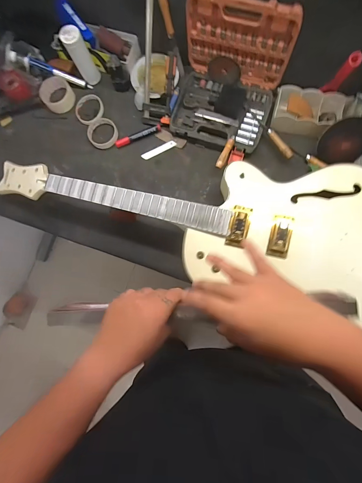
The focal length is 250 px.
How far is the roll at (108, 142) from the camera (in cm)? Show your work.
Opposite edges: (102, 117), (102, 150)
Real span ≈ 9.4 cm
Span in the image = 150 - 117 = 33 px
Depth = focal length · real span / span in the image = 250 · 9.4 / 33 = 71.2 cm
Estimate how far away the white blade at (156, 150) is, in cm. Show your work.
Opposite edges: (142, 158), (176, 142)
Real span ≈ 10.7 cm
Span in the image = √((176 - 142)² + (158 - 142)²) = 38 px
Depth = focal length · real span / span in the image = 250 · 10.7 / 38 = 70.4 cm
